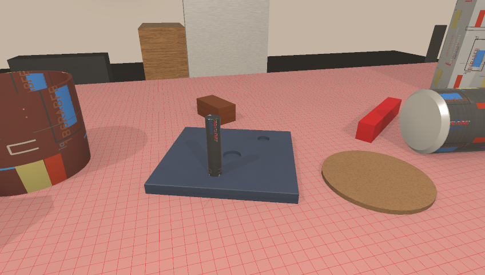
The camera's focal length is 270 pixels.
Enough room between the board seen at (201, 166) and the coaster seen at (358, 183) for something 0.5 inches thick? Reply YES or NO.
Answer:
YES
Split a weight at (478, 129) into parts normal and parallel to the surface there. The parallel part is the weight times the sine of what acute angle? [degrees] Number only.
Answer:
82
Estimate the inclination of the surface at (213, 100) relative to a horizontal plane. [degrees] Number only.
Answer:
0
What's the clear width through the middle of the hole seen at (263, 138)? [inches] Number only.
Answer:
0.5
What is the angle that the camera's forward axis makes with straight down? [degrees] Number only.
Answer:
64
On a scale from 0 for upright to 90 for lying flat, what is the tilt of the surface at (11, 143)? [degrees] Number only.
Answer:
1
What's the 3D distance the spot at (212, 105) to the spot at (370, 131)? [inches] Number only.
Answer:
7.5
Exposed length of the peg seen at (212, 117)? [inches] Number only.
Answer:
2.0
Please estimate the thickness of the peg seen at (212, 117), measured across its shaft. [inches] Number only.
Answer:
0.5
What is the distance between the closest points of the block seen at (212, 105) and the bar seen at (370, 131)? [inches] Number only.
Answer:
5.9
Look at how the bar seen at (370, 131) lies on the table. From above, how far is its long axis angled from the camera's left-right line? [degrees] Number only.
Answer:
50
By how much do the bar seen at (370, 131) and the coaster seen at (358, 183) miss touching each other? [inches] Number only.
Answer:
1.1
